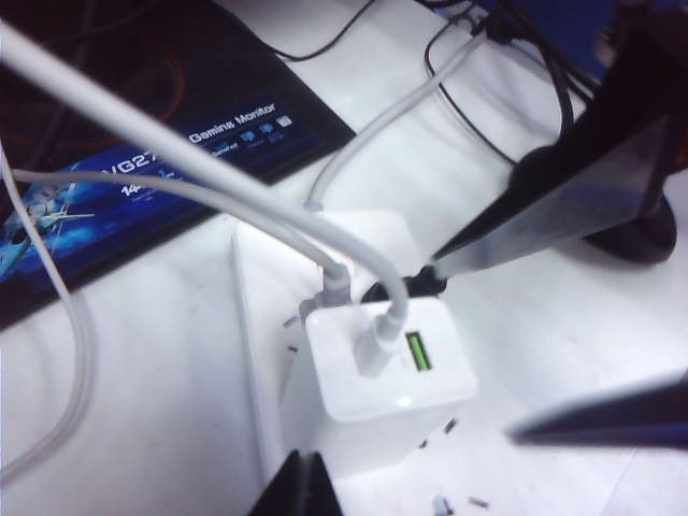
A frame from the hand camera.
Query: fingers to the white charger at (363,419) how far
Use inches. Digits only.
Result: 1
